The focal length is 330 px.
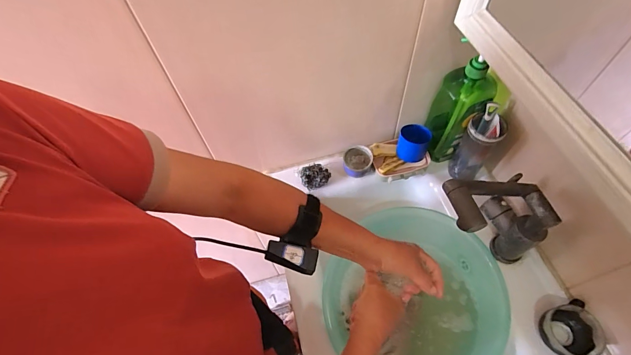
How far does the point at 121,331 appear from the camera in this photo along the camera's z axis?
0.22 m

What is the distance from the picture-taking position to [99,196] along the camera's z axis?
0.25 meters

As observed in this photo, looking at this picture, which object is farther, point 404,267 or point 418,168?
point 418,168

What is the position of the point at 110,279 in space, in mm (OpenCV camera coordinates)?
(-138, 69, 220)

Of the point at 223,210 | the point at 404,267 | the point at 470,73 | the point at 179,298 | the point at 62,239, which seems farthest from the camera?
the point at 470,73

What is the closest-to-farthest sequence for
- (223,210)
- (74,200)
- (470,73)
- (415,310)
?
(74,200)
(223,210)
(470,73)
(415,310)

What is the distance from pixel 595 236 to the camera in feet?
1.64

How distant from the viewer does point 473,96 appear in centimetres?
59.5

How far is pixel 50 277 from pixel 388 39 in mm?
546

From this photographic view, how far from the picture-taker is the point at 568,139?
36.6cm

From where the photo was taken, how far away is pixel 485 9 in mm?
445

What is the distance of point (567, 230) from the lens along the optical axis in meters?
0.55

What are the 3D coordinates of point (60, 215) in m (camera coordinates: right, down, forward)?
(-0.166, 0.024, 0.213)

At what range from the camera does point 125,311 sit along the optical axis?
0.731 ft

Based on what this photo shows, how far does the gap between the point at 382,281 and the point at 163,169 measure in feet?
1.12

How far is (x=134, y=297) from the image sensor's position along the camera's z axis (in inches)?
9.11

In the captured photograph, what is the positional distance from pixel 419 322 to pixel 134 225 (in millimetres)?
551

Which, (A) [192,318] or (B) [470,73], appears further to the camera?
(B) [470,73]

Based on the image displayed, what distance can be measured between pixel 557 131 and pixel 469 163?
0.29 m

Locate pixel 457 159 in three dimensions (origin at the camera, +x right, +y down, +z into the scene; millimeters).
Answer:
(297, -37, 685)

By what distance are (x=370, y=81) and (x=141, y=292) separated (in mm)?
528

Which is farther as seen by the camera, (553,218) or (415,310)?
(415,310)

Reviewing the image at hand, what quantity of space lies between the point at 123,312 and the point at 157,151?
6.34 inches
